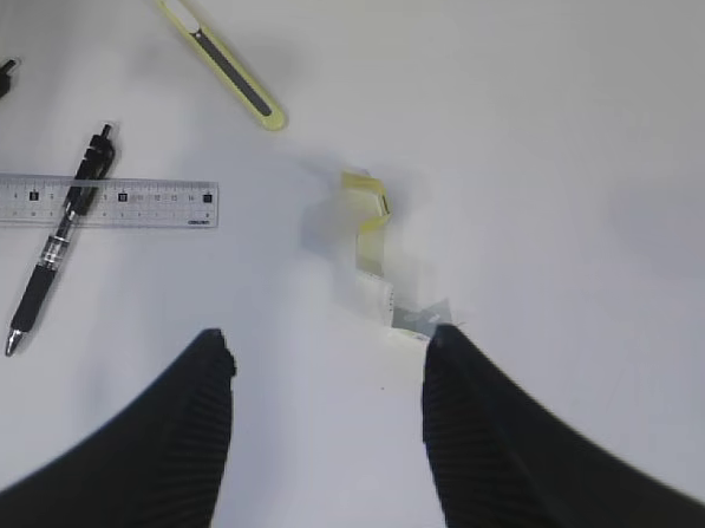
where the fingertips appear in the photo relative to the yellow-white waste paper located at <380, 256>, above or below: below
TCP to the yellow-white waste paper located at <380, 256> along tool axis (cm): 21.5
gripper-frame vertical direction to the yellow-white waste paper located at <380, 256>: down
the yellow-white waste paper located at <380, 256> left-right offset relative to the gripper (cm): right: 3.9
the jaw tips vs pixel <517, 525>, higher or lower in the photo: higher
